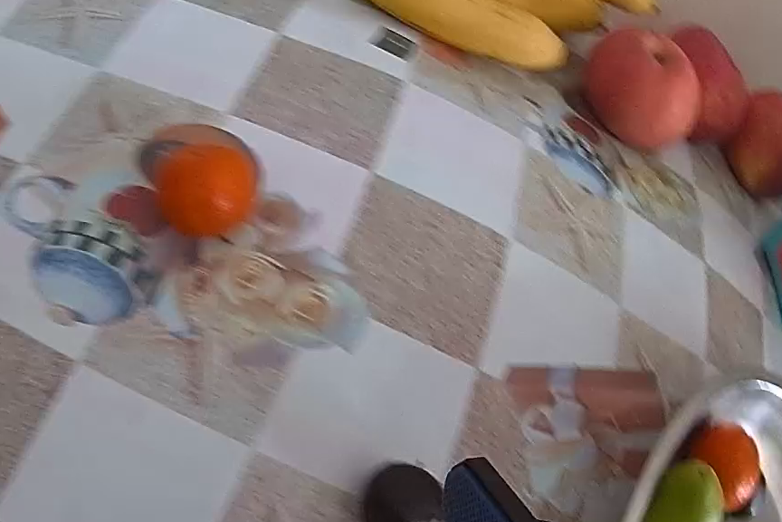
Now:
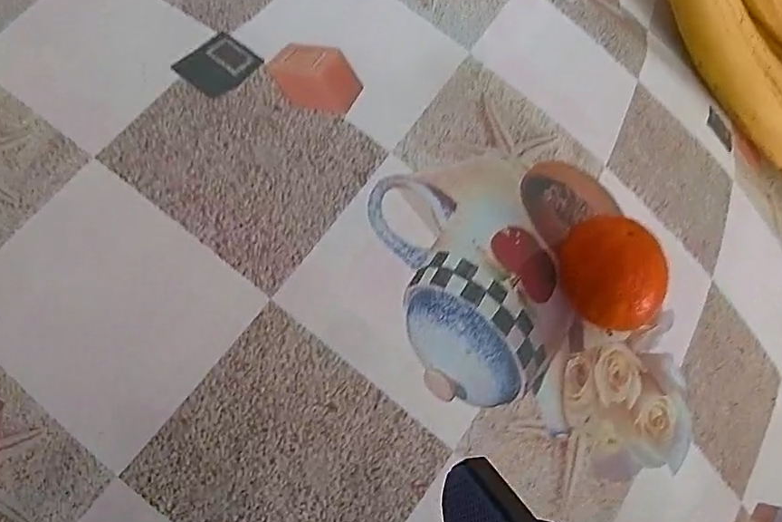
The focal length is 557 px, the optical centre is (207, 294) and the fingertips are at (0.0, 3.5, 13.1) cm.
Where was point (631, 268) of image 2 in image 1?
[192, 182]
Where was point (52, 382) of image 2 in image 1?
out of view
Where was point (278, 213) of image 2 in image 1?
out of view
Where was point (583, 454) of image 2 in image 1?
[217, 348]
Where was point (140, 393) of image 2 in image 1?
out of view
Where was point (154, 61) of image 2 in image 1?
out of view
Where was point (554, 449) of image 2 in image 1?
[180, 347]
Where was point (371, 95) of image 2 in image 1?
[13, 127]
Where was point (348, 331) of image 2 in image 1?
out of view
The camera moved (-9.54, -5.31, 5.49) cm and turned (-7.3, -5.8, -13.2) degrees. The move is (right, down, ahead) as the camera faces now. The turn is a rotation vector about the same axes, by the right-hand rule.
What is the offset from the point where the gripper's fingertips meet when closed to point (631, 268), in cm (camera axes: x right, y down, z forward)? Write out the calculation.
In image 1: (192, 182)
Lens distortion: too large to triangulate
Estimated depth ≈ 12.5 cm
Right of the camera ≈ 12.1 cm
Down from the camera ≈ -0.7 cm
Offset = (right, down, depth) - fingertips = (12.1, -0.7, 12.5) - (0.0, 3.5, 13.1) = (12.1, -4.2, -0.6) cm
Between the fingers? no
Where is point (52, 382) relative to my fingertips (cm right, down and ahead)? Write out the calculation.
In image 1: out of view, so can't triangulate
Estimated depth ≈ 14.2 cm
Right of the camera ≈ -4.1 cm
Down from the camera ≈ 2.3 cm
Offset = (right, down, depth) - fingertips = (-4.1, 2.3, 14.2) - (0.0, 3.5, 13.1) = (-4.1, -1.2, 1.1) cm
Between the fingers? maybe
